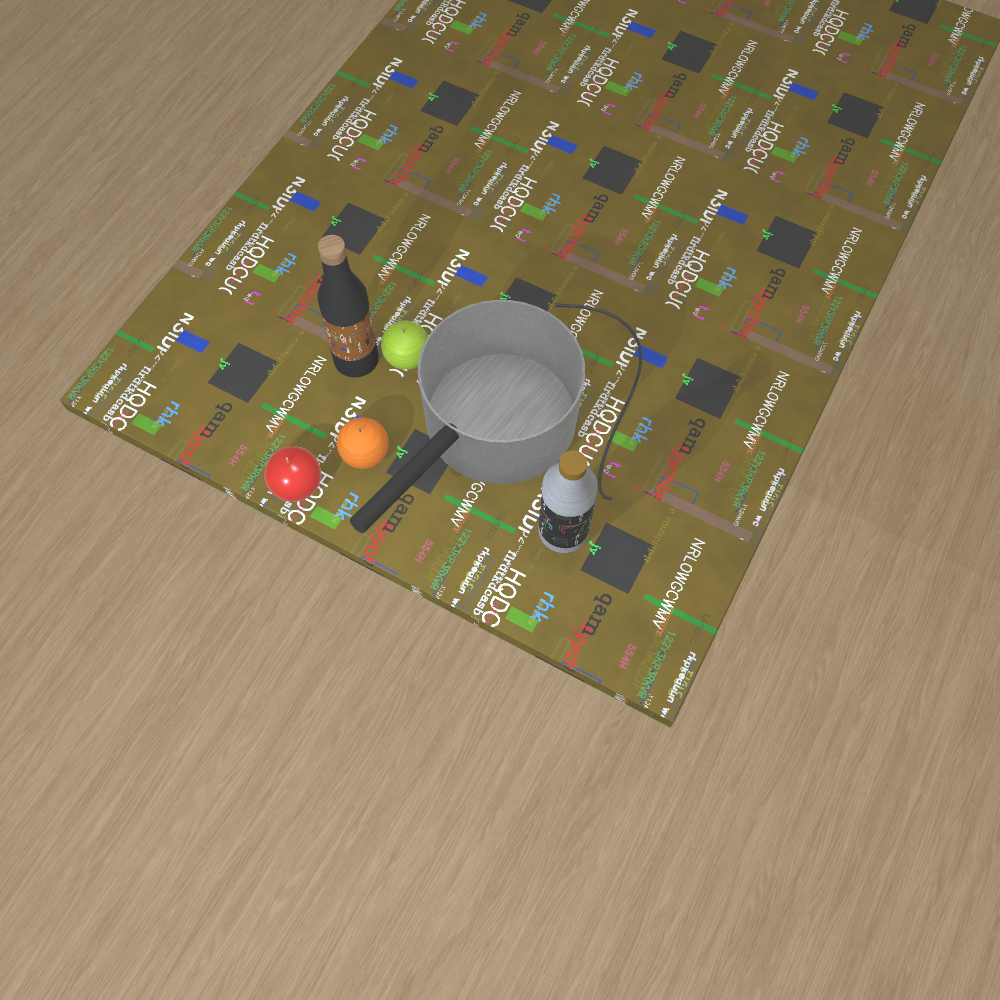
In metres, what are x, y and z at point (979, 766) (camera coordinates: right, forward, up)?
(0.932, 2.025, -0.518)

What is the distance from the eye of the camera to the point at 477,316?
4.268 ft

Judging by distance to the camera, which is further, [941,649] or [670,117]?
[941,649]

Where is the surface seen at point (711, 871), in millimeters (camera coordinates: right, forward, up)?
(394, 1941, -692)

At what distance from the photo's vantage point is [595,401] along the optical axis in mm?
1355

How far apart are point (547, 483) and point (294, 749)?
1.113 metres

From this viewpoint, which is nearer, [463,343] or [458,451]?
[458,451]

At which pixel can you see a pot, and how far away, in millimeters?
[492,397], 1353 millimeters

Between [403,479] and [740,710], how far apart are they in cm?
117.0

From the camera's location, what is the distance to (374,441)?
1.268 metres

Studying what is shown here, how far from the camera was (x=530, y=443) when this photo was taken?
1215mm

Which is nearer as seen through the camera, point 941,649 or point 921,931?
point 921,931

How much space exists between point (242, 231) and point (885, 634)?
1.487m

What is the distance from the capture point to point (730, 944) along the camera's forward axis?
1.888 meters

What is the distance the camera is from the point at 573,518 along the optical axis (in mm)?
1173

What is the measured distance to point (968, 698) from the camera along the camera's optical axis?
2083mm

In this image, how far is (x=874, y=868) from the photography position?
6.379ft

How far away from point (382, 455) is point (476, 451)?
0.422ft
